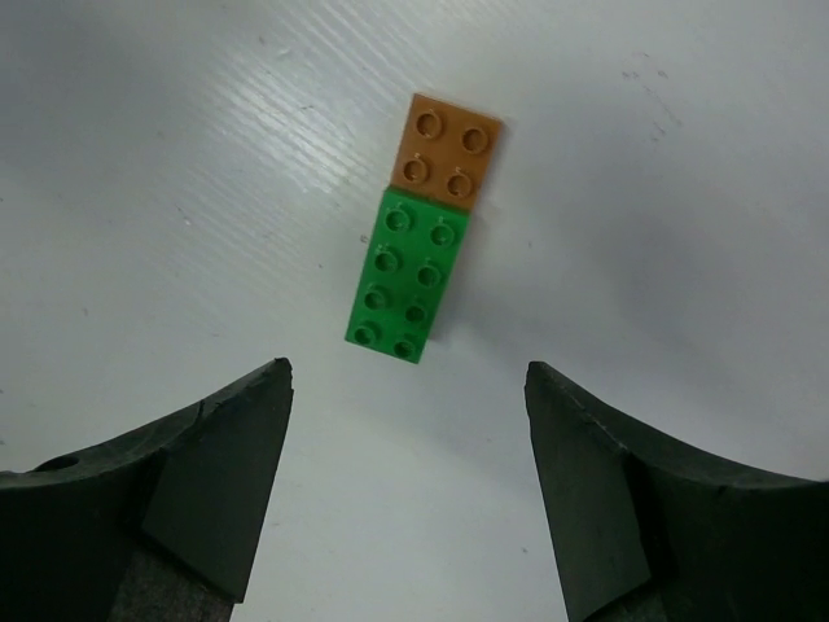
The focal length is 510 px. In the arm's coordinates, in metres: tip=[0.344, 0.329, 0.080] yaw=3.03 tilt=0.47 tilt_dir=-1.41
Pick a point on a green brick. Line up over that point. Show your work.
Green brick: at (419, 232)
Going straight down, the gripper lands at: (428, 307)
Gap right in the image: about -0.003 m
Gap up in the image: about 0.029 m
Image right, in the arm's axes = (cos(yaw), sin(yaw)) = (cos(3.03), sin(3.03)) = (-0.994, 0.111)
Image up, in the arm's axes = (-sin(yaw), cos(yaw)) = (-0.111, -0.994)
Move = gap right * image right + gap up * image up = -0.003 * (-0.994, 0.111) + 0.029 * (-0.111, -0.994) = (0.000, -0.029) m
Goal = tip + move = (0.344, 0.329) + (0.000, -0.029) = (0.344, 0.300) m
Distance to move = sqrt(0.000^2 + (-0.029)^2) = 0.029 m
Lined up before moving (within 0.02 m)? 0.029 >= 0.02, so no
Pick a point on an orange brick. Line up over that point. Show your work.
Orange brick: at (447, 143)
Going straight down, the gripper lands at: (428, 307)
Gap right in the image: about 0.006 m
Gap up in the image: about 0.058 m
Image right, in the arm's axes = (cos(yaw), sin(yaw)) = (cos(3.03), sin(3.03)) = (-0.994, 0.111)
Image up, in the arm's axes = (-sin(yaw), cos(yaw)) = (-0.111, -0.994)
Move = gap right * image right + gap up * image up = 0.006 * (-0.994, 0.111) + 0.058 * (-0.111, -0.994) = (-0.012, -0.057) m
Goal = tip + move = (0.344, 0.329) + (-0.012, -0.057) = (0.332, 0.272) m
Distance to move = sqrt((-0.012)^2 + (-0.057)^2) = 0.058 m
Lined up before moving (within 0.02 m)? 0.058 >= 0.02, so no
